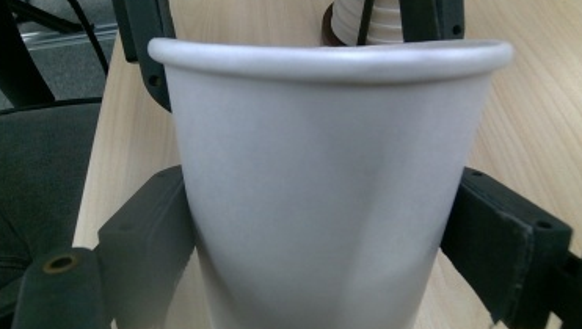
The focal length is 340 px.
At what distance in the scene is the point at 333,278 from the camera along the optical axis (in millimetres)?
68

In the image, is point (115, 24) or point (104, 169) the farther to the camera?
point (115, 24)

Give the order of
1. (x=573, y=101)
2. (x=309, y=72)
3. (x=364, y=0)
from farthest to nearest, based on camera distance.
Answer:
1. (x=573, y=101)
2. (x=364, y=0)
3. (x=309, y=72)

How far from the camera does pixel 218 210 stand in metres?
0.069

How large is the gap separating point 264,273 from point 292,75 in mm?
41

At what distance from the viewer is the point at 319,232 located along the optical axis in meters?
0.063

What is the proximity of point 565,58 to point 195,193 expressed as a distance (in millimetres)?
348

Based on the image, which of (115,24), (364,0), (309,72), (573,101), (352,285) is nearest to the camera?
(309,72)

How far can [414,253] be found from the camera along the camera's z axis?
7.2cm

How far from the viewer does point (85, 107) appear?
385 mm

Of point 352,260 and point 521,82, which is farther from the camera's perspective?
point 521,82

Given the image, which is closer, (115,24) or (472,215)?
(472,215)

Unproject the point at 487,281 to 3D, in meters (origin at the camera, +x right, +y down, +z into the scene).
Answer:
(0.044, 0.026, 0.077)

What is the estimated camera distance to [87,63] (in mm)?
1269

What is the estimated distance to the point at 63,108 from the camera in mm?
379

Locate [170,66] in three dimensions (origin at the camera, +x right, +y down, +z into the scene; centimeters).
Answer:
(-2.2, -1.8, 6.2)

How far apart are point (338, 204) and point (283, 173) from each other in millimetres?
11

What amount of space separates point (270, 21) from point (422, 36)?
0.237m

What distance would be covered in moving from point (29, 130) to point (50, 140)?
0.027 metres

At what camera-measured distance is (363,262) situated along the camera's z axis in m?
0.067

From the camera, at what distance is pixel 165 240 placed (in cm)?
7.1

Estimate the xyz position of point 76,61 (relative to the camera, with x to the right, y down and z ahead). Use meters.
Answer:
(-0.822, -0.393, 1.277)

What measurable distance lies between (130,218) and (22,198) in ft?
1.133
